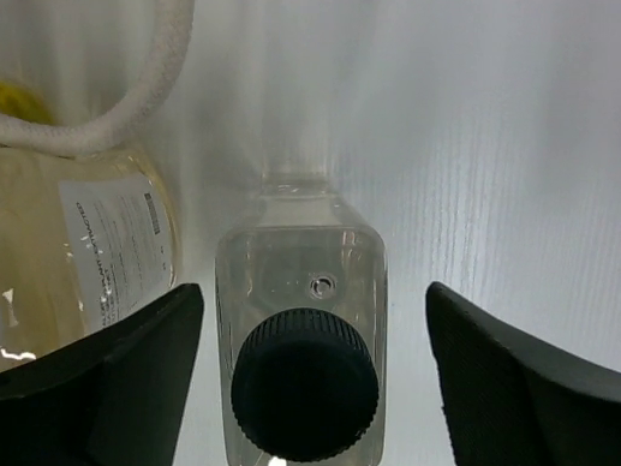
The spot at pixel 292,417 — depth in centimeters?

10.6 cm.

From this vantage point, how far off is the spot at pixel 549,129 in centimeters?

27.8 cm.

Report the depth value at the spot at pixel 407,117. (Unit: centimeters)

27.5 cm.

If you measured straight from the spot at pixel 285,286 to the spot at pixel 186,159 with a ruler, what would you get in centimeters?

18.1 cm.

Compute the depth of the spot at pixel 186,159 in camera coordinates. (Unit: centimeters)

27.6 cm.

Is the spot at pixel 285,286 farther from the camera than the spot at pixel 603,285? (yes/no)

No.

